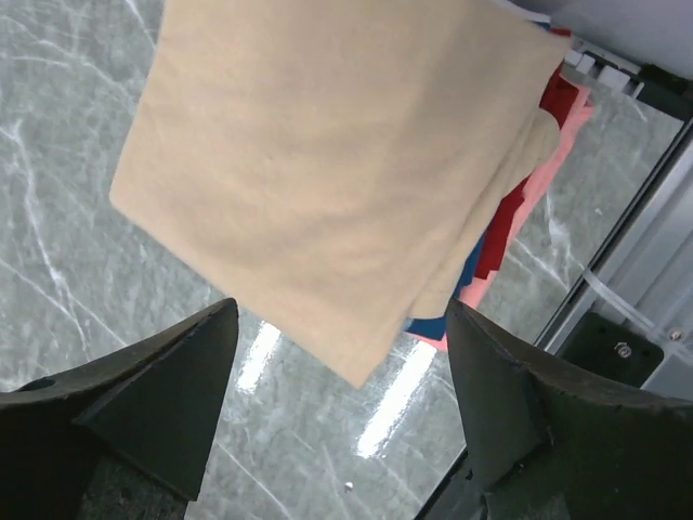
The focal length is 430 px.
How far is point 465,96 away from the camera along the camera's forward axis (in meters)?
0.228

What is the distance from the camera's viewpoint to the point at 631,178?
1.070ft

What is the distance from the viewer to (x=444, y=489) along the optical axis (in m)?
0.416

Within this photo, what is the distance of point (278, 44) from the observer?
0.795ft

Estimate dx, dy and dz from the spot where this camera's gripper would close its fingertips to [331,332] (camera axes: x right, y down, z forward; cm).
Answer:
(-0.9, 2.8, 11.8)

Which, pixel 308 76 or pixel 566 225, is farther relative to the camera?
pixel 566 225

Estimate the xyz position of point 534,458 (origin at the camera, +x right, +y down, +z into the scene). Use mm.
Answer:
(32, 36, 75)

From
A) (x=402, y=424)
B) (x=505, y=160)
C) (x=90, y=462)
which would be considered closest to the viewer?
(x=90, y=462)

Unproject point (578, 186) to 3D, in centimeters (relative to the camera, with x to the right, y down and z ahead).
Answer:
(17.6, -5.6, 33.3)

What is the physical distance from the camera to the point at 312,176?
10.02 inches

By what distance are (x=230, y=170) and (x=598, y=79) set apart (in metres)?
0.280

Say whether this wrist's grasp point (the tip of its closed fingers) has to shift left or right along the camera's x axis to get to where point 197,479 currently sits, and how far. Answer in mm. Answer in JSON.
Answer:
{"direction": "left", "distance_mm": 37}

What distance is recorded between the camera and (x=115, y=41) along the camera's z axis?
35.8 centimetres

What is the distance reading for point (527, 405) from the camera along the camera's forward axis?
0.254 feet

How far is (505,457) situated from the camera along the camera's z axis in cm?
9.0

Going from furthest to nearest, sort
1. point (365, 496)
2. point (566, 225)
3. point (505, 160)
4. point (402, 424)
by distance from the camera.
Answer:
point (365, 496)
point (402, 424)
point (566, 225)
point (505, 160)

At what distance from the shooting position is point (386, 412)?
40.4 centimetres

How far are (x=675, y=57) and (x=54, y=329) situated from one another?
0.608 metres

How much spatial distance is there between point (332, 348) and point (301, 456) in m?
0.221

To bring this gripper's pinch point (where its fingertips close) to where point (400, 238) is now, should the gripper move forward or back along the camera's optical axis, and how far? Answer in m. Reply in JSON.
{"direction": "forward", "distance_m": 0.099}

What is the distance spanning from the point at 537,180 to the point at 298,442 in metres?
0.331

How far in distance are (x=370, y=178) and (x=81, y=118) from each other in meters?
0.301

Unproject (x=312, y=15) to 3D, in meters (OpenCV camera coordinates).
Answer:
(-0.024, -0.134, 0.234)

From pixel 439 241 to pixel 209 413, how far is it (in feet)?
0.525

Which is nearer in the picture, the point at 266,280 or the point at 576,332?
the point at 266,280

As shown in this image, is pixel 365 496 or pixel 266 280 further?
pixel 365 496

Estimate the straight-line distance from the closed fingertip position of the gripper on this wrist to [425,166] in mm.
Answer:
121
